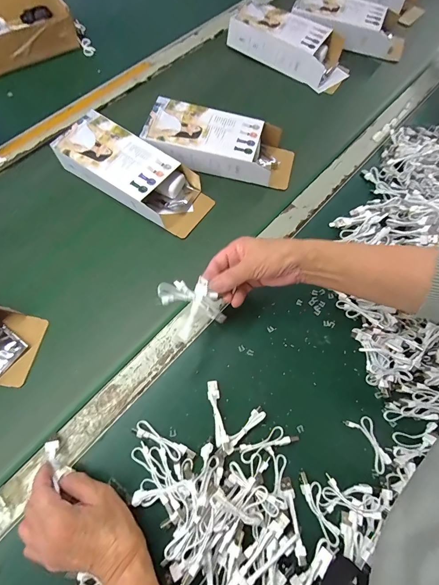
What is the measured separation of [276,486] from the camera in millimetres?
350

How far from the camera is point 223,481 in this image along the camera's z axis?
0.349 m

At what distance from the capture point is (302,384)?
406mm

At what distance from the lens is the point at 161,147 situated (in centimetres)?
50.2

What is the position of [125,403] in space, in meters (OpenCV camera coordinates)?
(-0.120, 0.142, 0.394)

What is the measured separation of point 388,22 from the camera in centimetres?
67.9

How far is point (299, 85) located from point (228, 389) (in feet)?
2.054

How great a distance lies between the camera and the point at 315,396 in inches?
15.82

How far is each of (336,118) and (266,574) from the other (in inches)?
30.23

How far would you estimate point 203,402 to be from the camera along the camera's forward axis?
0.391 metres

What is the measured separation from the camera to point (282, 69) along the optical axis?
645mm

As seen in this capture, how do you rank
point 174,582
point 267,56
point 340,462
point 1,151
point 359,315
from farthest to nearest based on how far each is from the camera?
point 267,56 → point 1,151 → point 359,315 → point 340,462 → point 174,582

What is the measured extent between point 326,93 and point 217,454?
693mm

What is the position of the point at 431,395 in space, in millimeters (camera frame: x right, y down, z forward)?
(278, 135, 401)

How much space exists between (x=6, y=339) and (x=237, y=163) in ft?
1.391

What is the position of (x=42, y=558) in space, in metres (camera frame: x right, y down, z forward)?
(-0.169, 0.255, 0.294)

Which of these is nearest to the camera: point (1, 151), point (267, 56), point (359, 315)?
point (359, 315)

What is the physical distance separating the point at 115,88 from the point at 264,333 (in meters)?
0.566

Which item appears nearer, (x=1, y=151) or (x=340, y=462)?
(x=340, y=462)

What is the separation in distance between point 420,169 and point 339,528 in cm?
53.0

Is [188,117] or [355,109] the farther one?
[355,109]

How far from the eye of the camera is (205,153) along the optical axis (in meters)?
0.501

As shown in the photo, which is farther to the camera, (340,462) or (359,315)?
(359,315)
